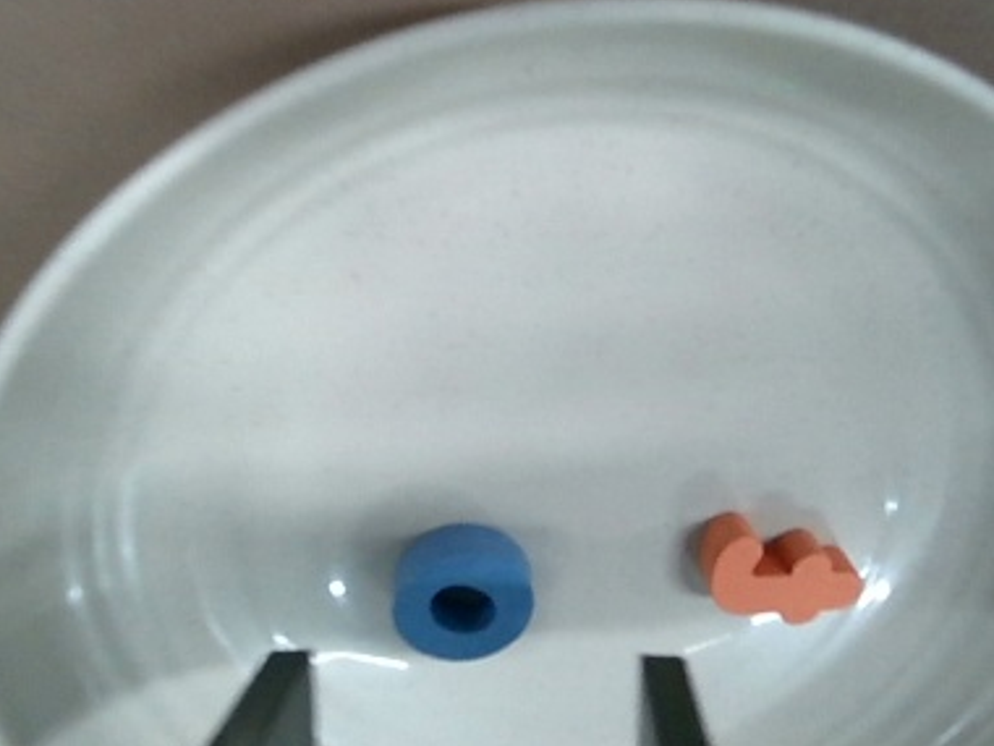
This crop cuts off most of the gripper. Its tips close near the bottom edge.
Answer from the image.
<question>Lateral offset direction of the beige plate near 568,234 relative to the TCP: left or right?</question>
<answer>It's right for the beige plate near 568,234.</answer>
